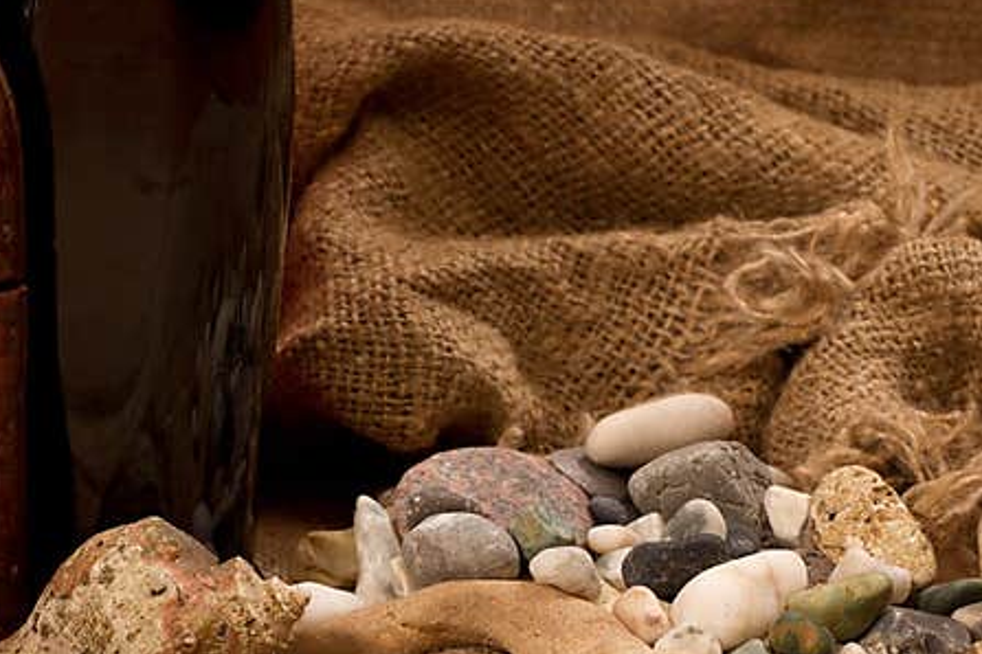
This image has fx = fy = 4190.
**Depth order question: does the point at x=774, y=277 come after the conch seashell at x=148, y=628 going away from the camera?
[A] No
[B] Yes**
[B] Yes

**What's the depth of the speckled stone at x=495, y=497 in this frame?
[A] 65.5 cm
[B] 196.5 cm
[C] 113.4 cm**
[C] 113.4 cm

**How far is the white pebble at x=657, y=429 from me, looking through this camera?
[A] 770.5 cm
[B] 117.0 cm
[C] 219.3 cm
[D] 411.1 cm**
[B] 117.0 cm

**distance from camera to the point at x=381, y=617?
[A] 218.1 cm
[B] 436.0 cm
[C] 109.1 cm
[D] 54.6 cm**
[C] 109.1 cm

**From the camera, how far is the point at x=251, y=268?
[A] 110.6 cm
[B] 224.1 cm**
[A] 110.6 cm

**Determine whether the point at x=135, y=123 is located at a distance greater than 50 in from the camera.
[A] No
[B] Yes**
[A] No

